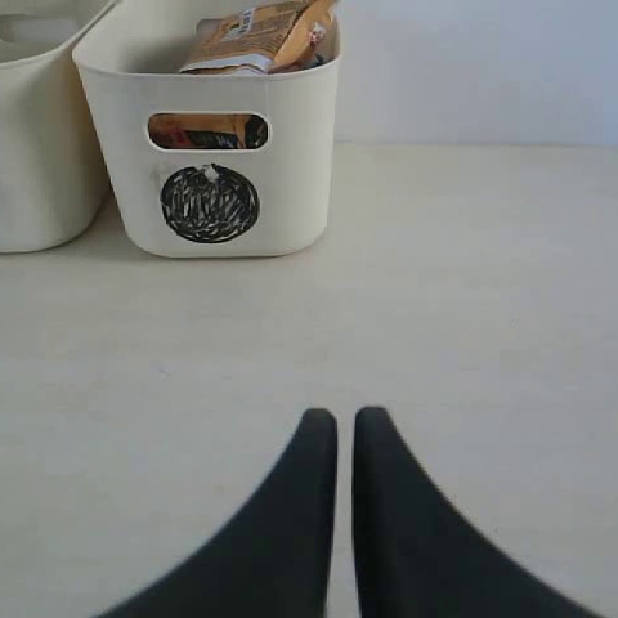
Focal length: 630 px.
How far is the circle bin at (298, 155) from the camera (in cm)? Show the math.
Physical size ≈ 15.6 cm
Opposite edges: (97, 128), (332, 128)
Apparent size = 332 − 97 = 235 px
Depth = focal length × physical size / apparent size = 630 × 15.6 / 235 = 41.8 cm
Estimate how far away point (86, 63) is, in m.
0.42
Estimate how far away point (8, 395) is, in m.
0.36
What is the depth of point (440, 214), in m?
0.55
